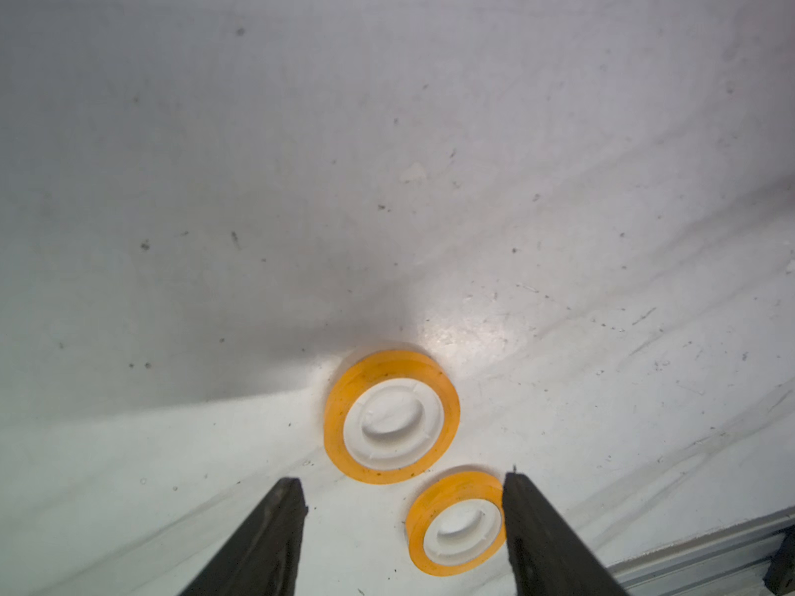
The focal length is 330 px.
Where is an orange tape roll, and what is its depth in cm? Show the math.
Position in the image: (392, 410)
Edges: (324, 417), (459, 417)
Apparent size = 459 - 324 = 135 px
Real size ~ 5.6 cm
Distance = focal length * real size / apparent size = 330 * 5.6 / 135 = 13.7 cm
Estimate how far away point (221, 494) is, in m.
0.130
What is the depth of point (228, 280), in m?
0.104
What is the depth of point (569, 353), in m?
0.151
